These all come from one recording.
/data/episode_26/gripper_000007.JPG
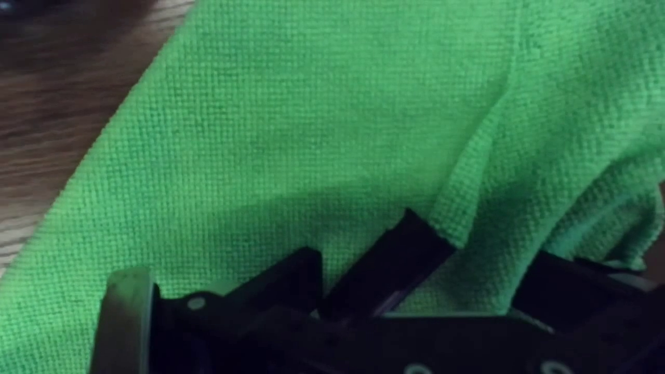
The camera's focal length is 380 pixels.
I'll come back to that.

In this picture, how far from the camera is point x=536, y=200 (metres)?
0.13
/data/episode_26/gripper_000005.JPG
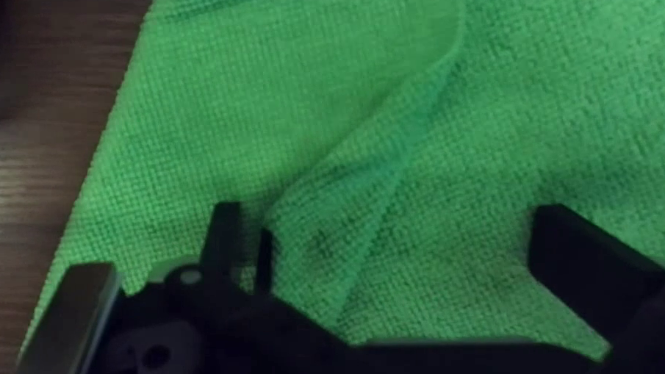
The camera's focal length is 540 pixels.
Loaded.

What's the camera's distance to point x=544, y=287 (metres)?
0.16
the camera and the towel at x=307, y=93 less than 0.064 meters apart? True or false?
False
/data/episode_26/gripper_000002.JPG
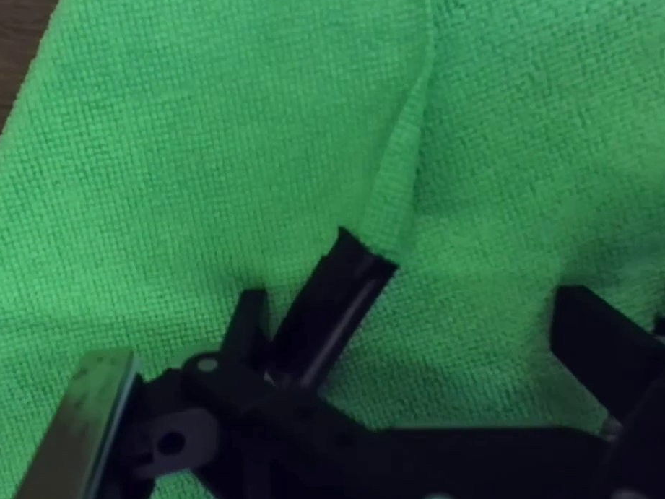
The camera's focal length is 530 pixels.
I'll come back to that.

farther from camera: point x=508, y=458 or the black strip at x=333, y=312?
black strip at x=333, y=312
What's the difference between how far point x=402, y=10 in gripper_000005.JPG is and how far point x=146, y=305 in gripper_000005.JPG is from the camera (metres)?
0.04
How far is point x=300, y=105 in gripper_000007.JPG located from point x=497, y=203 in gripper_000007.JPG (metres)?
0.08
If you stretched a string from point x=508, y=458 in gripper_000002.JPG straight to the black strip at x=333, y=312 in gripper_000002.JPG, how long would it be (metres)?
0.06
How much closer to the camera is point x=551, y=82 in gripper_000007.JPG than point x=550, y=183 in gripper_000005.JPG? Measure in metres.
0.02
